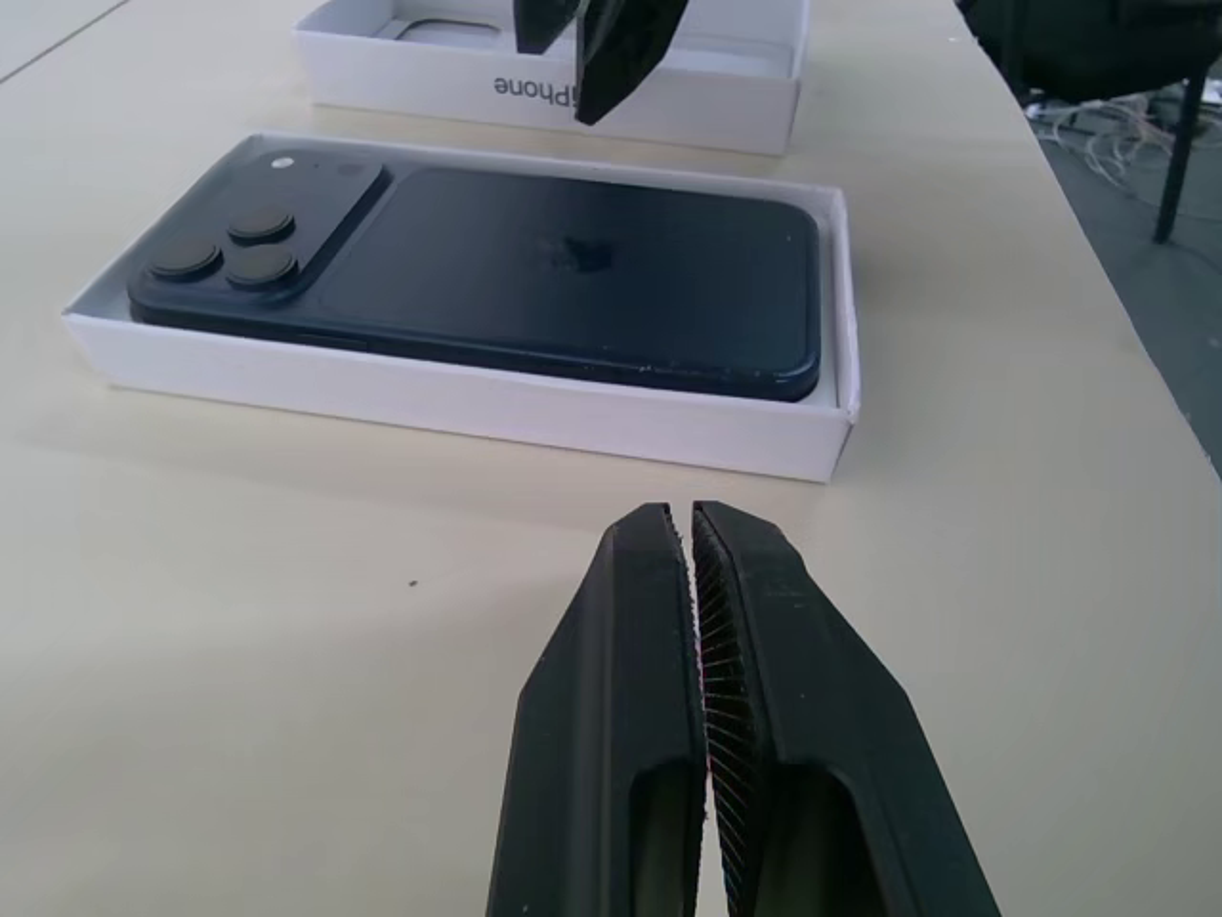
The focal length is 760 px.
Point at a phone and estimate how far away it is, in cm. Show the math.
Pixel: (596, 281)
Opposite edges: (162, 224), (820, 308)
Apparent size = sqrt((820 - 162)**2 + (308 - 224)**2) = 663 px
Actual size ~ 16.3 cm
Depth = focal length * actual size / apparent size = 760 * 16.3 / 663 = 18.7 cm
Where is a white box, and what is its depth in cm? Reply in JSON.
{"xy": [766, 438], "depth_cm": 15.6}
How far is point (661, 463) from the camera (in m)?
0.17
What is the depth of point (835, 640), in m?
0.07
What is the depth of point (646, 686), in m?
0.06
